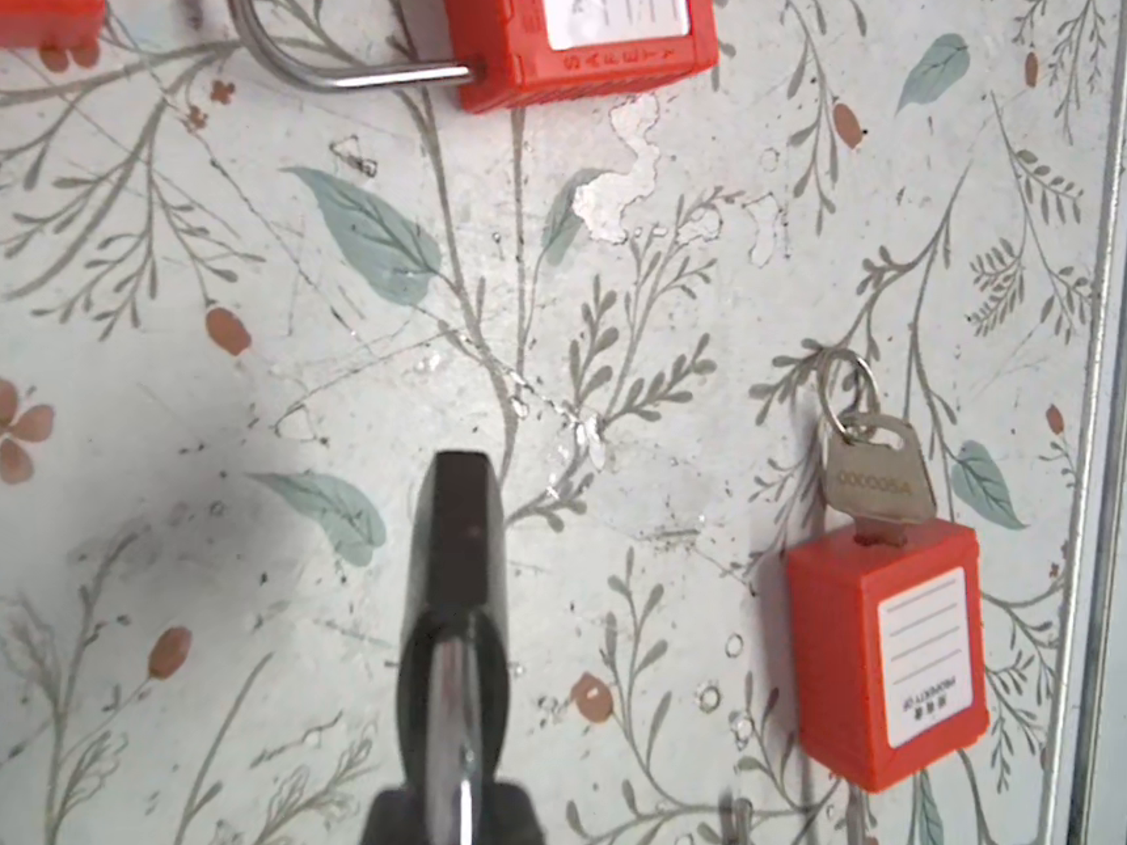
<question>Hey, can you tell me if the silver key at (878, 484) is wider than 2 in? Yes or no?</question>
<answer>No.</answer>
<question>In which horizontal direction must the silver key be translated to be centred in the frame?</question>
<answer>left</answer>
